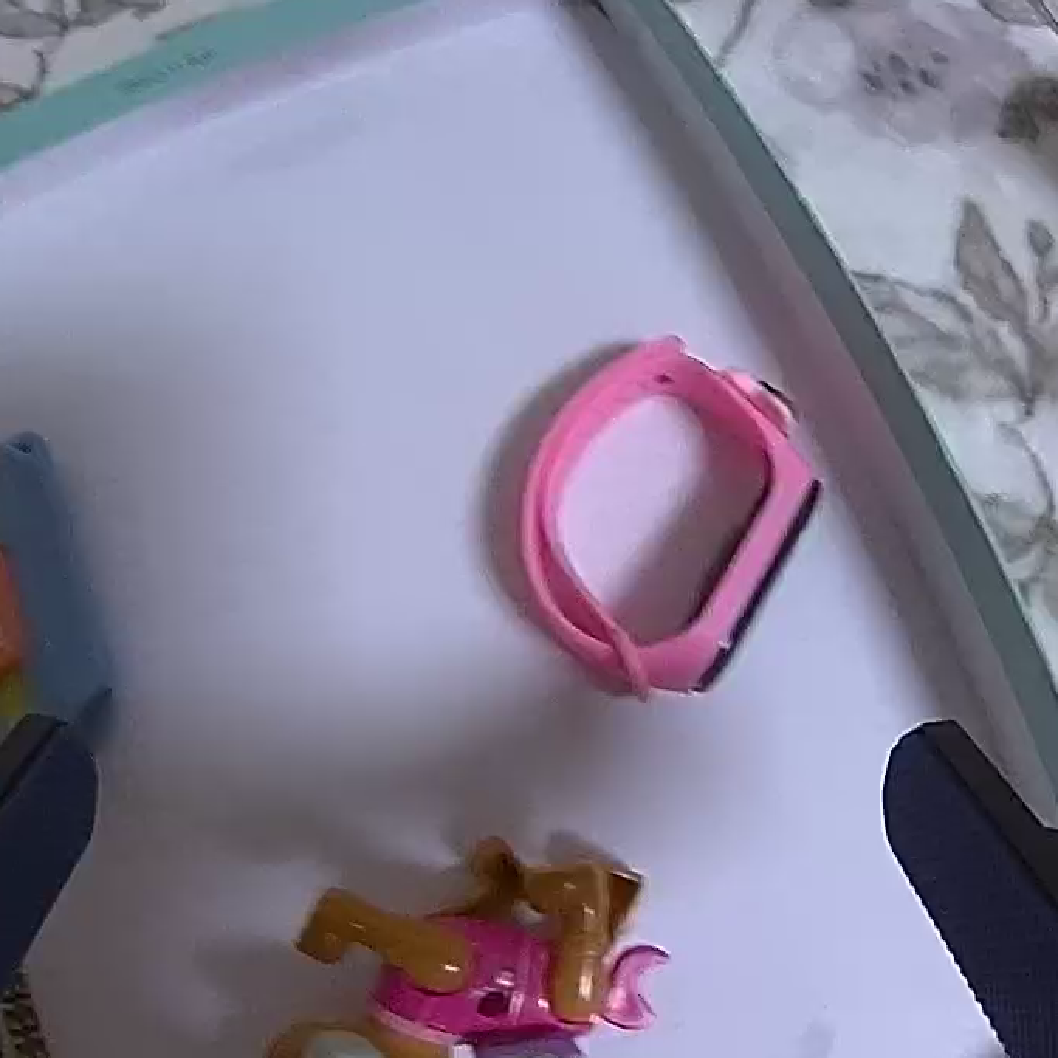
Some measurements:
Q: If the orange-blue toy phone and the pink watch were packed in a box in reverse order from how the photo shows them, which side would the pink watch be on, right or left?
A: left
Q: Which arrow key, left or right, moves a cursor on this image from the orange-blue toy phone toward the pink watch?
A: right
